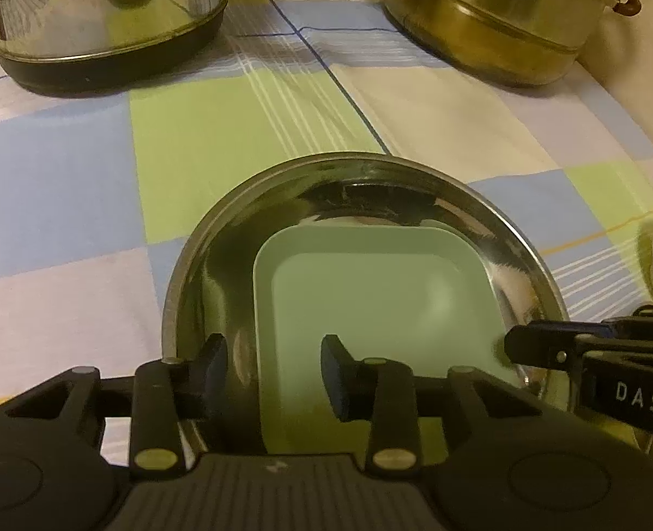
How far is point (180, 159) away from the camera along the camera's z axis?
245 millimetres

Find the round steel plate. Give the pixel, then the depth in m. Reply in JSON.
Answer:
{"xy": [232, 248], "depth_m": 0.193}

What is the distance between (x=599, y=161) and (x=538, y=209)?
0.519 feet

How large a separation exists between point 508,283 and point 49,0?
0.35 m

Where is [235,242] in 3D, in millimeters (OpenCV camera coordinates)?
(-44, -11, 195)

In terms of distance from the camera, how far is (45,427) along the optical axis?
0.06 m

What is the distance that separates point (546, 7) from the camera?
0.937ft

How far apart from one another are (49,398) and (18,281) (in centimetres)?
14.7

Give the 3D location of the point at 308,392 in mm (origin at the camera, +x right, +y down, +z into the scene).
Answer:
(-8, 60, 187)

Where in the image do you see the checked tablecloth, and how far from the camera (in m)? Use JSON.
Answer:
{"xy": [25, 204], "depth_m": 0.202}

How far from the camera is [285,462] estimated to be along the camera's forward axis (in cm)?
6.2

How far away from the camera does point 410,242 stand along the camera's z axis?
238 millimetres

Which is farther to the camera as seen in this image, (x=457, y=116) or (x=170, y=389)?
(x=457, y=116)

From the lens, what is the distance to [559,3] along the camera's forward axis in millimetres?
280

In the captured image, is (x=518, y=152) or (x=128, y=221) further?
(x=518, y=152)

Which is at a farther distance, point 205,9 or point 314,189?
point 205,9

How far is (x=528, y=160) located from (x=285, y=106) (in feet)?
0.71

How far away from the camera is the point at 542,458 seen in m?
0.06

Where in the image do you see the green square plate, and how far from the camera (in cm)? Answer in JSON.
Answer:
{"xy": [374, 313], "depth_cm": 21.5}

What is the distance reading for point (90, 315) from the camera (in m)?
0.18
